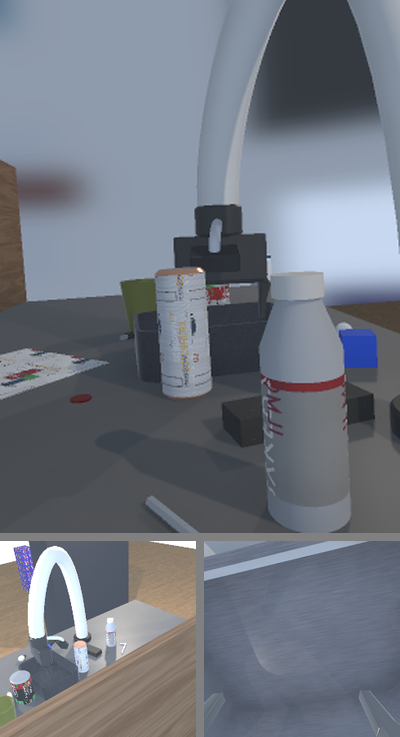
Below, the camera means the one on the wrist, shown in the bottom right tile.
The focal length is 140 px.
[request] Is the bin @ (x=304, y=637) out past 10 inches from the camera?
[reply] nope
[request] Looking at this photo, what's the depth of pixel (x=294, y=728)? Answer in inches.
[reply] 6.2 inches or so.
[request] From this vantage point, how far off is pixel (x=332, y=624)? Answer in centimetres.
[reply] It's about 13.3 centimetres away.
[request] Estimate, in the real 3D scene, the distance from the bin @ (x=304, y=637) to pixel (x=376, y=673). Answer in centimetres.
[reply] It's about 9.4 centimetres.
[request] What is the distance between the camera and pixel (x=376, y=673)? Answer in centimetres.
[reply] Somewhere near 16.0 centimetres.
